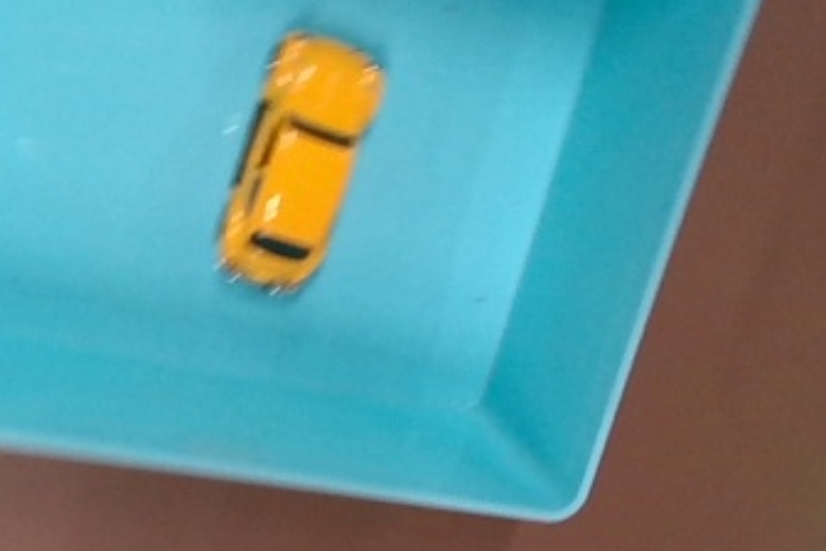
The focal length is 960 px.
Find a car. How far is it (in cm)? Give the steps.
Position in the image: (298, 161)
Edges: (254, 283), (340, 42)
Span in the image = √((340 − 254)² + (283 − 42)²) = 256 px
Actual span ≈ 10.6 cm
Depth = focal length × actual span / span in the image = 960 × 10.6 / 256 = 39.8 cm
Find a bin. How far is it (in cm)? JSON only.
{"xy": [647, 257], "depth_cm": 38.1}
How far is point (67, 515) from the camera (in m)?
0.447
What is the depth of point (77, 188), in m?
0.399
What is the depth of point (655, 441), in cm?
51.2
